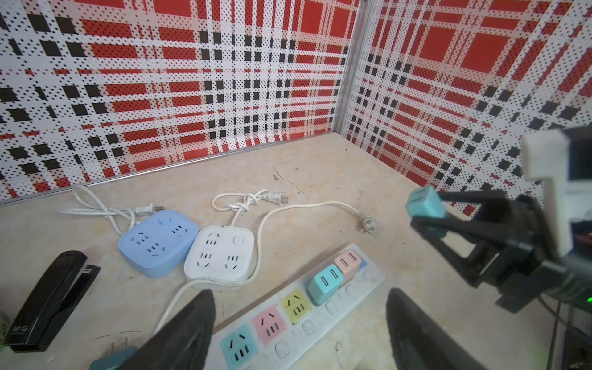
Which arrow key, left or right, moves a cursor on this image from the black stapler toward the blue socket cube at (325, 283)?
Options: right | left
Answer: right
With the camera turning rightward, would whatever is at the centre of the current view leave the shot later or earlier than the black stapler?
Options: later | earlier
Answer: later
